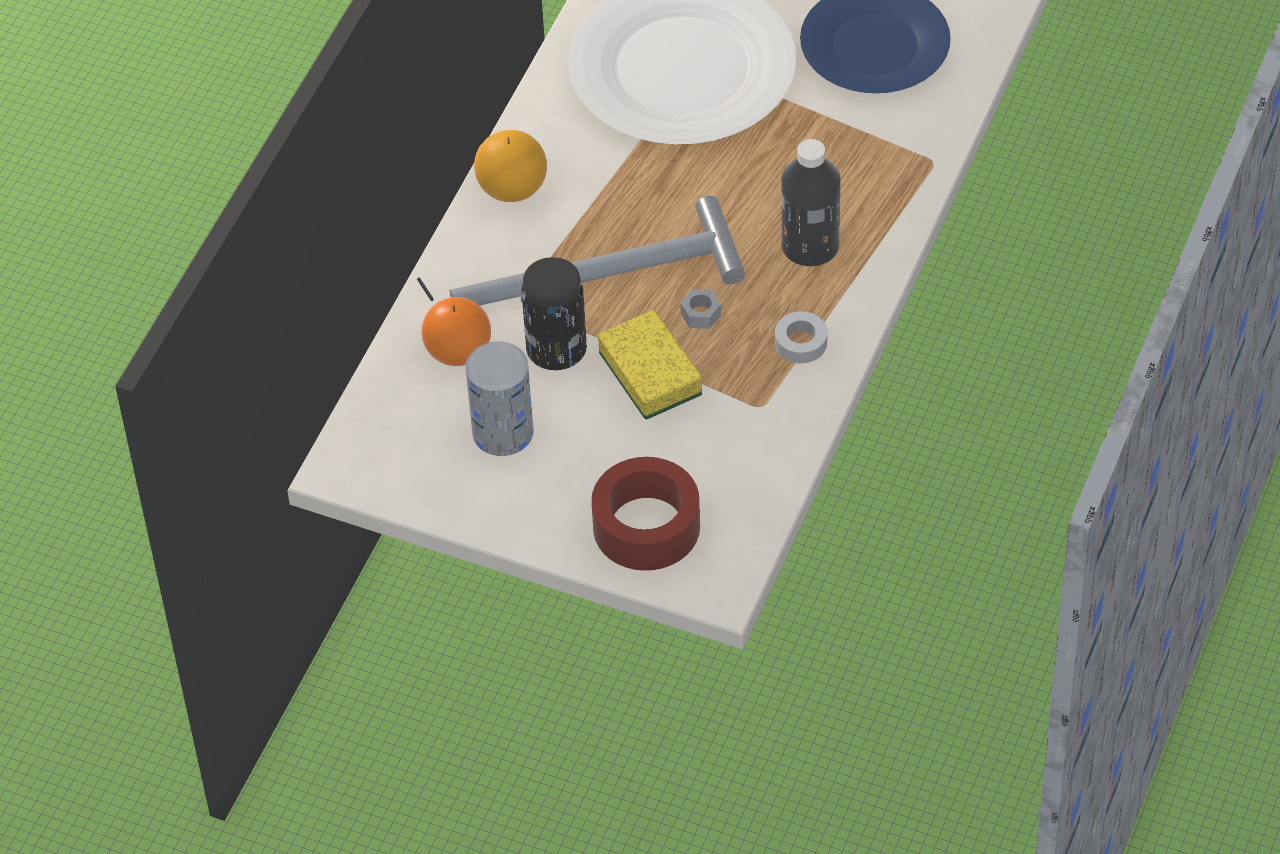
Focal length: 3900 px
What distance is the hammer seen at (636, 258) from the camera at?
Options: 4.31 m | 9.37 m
4.31 m

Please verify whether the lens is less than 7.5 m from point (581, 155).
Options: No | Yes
Yes

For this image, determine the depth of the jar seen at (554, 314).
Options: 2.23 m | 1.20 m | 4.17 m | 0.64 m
4.17 m

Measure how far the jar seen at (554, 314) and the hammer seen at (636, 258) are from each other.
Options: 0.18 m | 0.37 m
0.18 m

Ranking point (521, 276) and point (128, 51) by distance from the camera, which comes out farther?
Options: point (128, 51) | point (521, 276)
point (128, 51)

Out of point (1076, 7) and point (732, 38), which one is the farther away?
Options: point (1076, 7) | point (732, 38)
point (1076, 7)

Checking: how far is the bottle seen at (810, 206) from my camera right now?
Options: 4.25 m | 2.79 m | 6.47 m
4.25 m

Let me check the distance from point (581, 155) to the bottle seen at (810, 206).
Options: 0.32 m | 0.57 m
0.32 m

